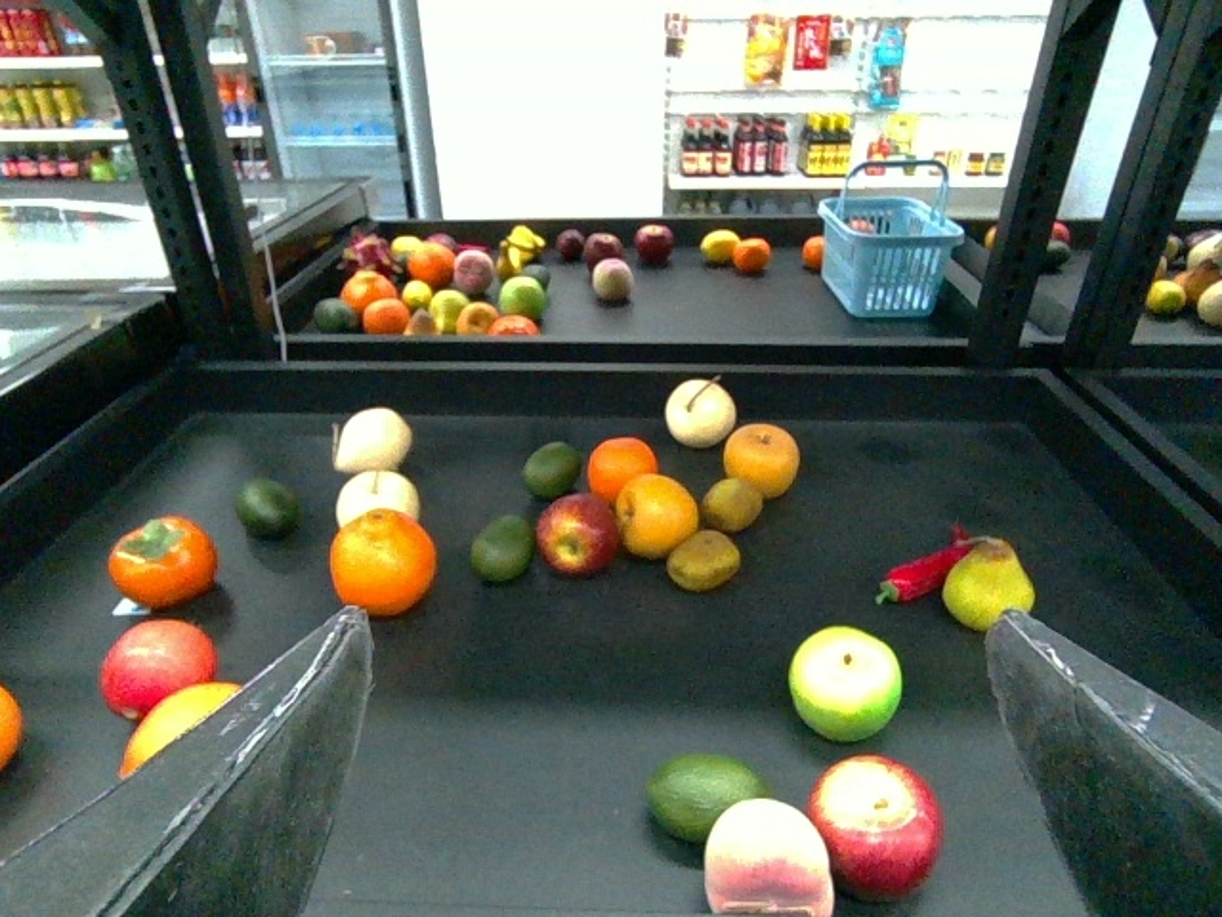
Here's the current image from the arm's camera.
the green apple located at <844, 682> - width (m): 0.082
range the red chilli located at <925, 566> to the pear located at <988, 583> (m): 0.073
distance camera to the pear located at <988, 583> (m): 0.658
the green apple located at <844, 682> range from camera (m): 0.562
